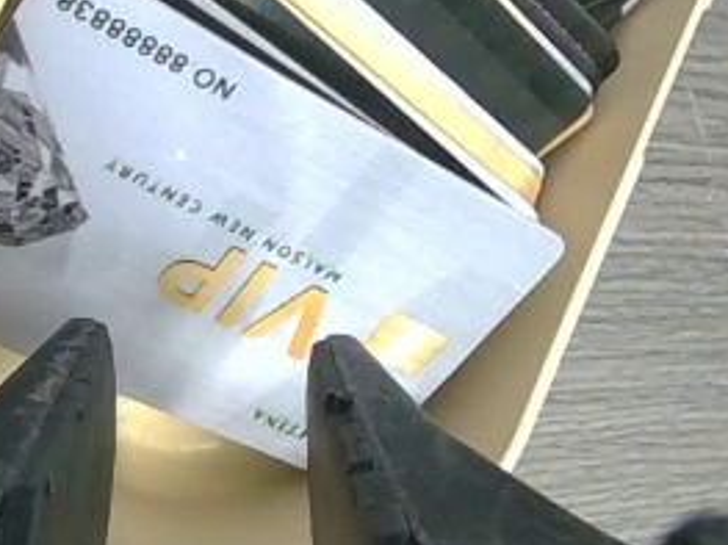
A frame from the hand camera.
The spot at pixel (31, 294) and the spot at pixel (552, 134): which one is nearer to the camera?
the spot at pixel (31, 294)
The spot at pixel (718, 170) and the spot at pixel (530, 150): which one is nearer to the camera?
the spot at pixel (530, 150)
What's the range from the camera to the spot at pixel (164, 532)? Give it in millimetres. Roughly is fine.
about 164 mm
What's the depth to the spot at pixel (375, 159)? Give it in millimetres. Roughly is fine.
about 162 mm
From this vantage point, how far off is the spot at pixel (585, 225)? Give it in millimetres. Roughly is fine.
about 183 mm
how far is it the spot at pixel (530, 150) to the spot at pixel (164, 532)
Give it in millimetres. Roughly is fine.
about 78 mm
